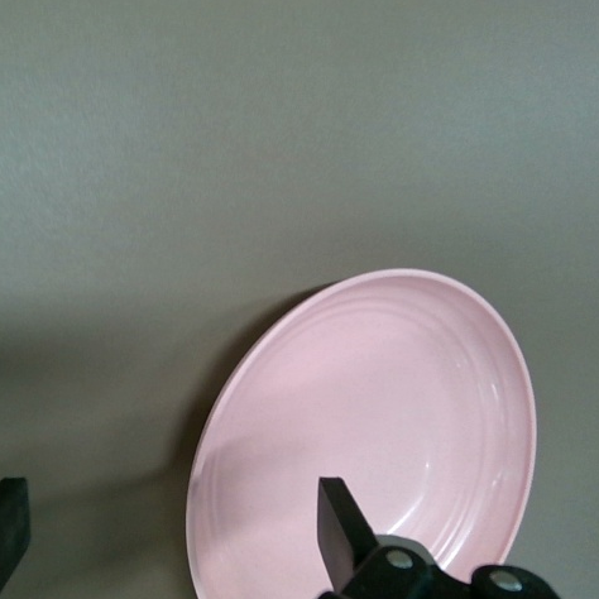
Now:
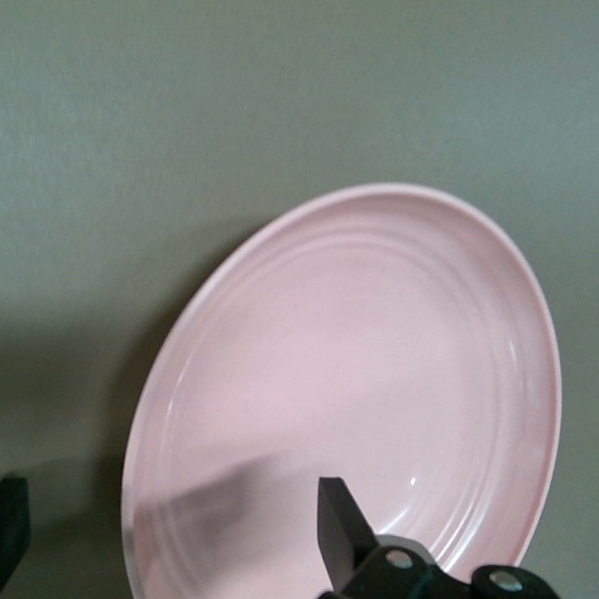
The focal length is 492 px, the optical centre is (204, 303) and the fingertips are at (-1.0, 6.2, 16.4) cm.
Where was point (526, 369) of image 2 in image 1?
[506, 406]
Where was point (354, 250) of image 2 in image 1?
[362, 314]
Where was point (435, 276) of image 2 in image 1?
[430, 330]
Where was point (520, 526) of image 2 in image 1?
[506, 525]
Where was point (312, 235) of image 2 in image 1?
[327, 308]
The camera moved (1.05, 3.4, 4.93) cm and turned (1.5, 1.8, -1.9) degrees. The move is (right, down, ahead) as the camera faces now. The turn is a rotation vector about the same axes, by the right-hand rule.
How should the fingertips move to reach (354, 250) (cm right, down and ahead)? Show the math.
Same point in image 1: (362, 314)
Lens distortion: small
Without the rotation = (362, 314) rotated by (-1.5, -1.8, 1.9) degrees = (345, 332)
Parallax in y = 332 − 250 = 82 px
Pixels from centre = 332 − 303 = 29 px
Depth = (focal length × move down − pixels from centre × move ahead) / parallax = (492 × 3.4 − 29 × 4.93) / 82 = (1672.8 − 142.97) / 82 = 1529.83 / 82 = 18.7 cm
Right of the camera = (x − centre x) × depth / focal length = (354 − 204) × 18.7 / 492 = 5.7 cm
Down from the camera = (y − centre y) × depth / focal length = (250 − 303) × 18.7 / 492 = -2.0 cm
Offset = (right, down, depth) − fingertips = (5.7, -2.0, 18.7) − (-1.0, 6.2, 16.4) = (6.7, -8.2, 2.3) cm
Between the fingers? no
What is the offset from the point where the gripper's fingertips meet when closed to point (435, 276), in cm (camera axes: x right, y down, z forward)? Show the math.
Same point in image 1: (430, 330)
Lens distortion: small
Without the rotation = (430, 330) rotated by (-1.5, -1.8, 1.9) degrees = (411, 350)
Parallax in y = 350 − 276 = 74 px
Pixels from centre = 350 − 303 = 47 px
Depth = (focal length × move down − pixels from centre × move ahead) / parallax = (492 × 3.4 − 47 × 4.93) / 74 = (1672.8 − 231.71) / 74 = 1441.09 / 74 = 19.5 cm
Right of the camera = (x − centre x) × depth / focal length = (435 − 204) × 19.5 / 492 = 9.2 cm
Down from the camera = (y − centre y) × depth / focal length = (276 − 303) × 19.5 / 492 = -1.1 cm
Offset = (right, down, depth) − fingertips = (9.2, -1.1, 19.5) − (-1.0, 6.2, 16.4) = (10.2, -7.3, 3.1) cm
Between the fingers? no
